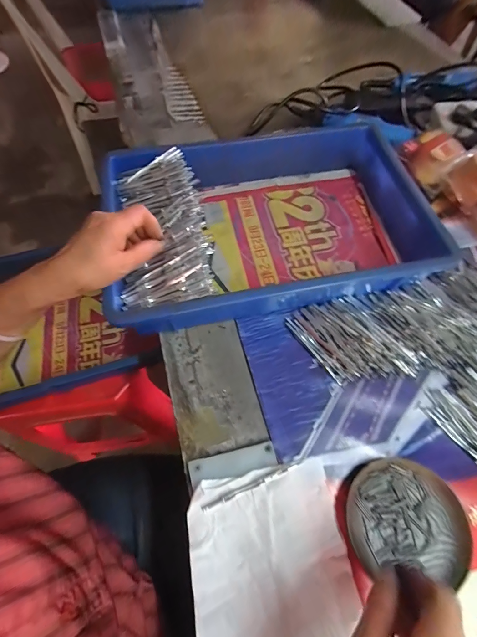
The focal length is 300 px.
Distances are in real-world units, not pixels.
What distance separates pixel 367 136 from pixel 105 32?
0.776 metres

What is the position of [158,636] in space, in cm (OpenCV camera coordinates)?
(-8.9, 35.6, 33.5)

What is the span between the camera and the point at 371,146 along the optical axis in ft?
1.636

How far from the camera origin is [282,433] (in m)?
0.345

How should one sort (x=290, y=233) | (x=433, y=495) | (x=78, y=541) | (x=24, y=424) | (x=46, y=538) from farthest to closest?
(x=24, y=424) → (x=290, y=233) → (x=433, y=495) → (x=78, y=541) → (x=46, y=538)

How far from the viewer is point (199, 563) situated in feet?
0.927

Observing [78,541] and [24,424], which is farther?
[24,424]

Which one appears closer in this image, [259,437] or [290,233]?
[259,437]

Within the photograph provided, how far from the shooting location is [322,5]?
910mm

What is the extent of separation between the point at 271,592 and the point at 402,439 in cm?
20.5

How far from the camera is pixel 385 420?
13.91 inches

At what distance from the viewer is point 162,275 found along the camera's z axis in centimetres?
35.8

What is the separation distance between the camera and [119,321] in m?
0.324

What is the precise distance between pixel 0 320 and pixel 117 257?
0.140 metres

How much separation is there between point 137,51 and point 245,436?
3.175 ft

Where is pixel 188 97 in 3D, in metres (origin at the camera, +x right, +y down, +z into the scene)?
(-0.113, -0.497, 0.674)

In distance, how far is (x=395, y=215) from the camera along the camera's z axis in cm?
48.7

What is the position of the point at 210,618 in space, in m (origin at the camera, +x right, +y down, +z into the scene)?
(-0.024, 0.265, 0.265)

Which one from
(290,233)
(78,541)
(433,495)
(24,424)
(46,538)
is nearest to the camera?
(46,538)

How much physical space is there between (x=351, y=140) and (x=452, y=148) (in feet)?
0.547

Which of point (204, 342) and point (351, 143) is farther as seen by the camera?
point (351, 143)

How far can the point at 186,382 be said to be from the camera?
372mm

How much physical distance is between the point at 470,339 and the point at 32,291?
0.506 meters
